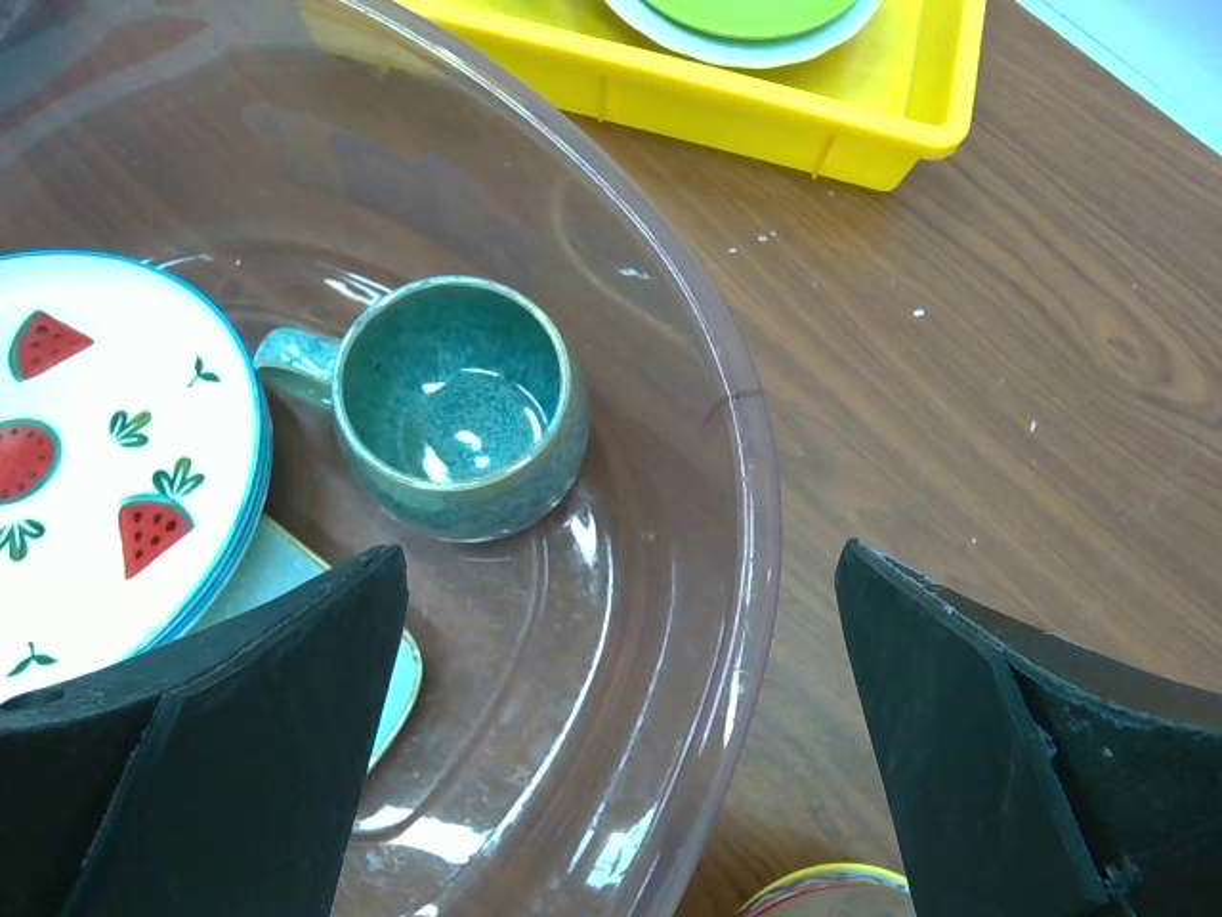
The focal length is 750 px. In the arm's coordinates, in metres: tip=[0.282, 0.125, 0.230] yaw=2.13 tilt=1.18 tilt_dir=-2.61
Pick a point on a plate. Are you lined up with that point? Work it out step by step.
Plate: pixel (134, 415)
Spot straight below the gripper: (592, 643)
Offset right in the image ≈ -0.202 m
Offset up in the image ≈ 0.092 m
Image right, in the arm's axes = (cos(yaw), sin(yaw)) = (cos(2.13), sin(2.13)) = (-0.531, 0.848)
Image up, in the arm's axes = (-sin(yaw), cos(yaw)) = (-0.848, -0.531)
Move = offset right · image right + offset up · image up = -0.202 · (-0.531, 0.848) + 0.092 · (-0.848, -0.531) = (0.029, -0.220) m
Goal = tip + move = (0.282, 0.125) + (0.029, -0.220) = (0.311, -0.095) m
Length of the move = √(0.029² + (-0.220)²) = 0.222 m
Lined up (within 0.02 m)? 0.222 ≥ 0.02, so no
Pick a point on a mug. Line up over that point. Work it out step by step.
Mug: pixel (451, 386)
Spot straight below the gripper: (592, 643)
Offset right in the image ≈ -0.071 m
Offset up in the image ≈ 0.121 m
Image right, in the arm's axes = (cos(yaw), sin(yaw)) = (cos(2.13), sin(2.13)) = (-0.531, 0.848)
Image up, in the arm's axes = (-sin(yaw), cos(yaw)) = (-0.848, -0.531)
Move = offset right · image right + offset up · image up = -0.071 · (-0.531, 0.848) + 0.121 · (-0.848, -0.531) = (-0.065, -0.124) m
Goal = tip + move = (0.282, 0.125) + (-0.065, -0.124) = (0.217, 0.001) m
Length of the move = √((-0.065)² + (-0.124)²) = 0.140 m
Lined up before the move (within 0.02 m)? 0.140 ≥ 0.02, so no
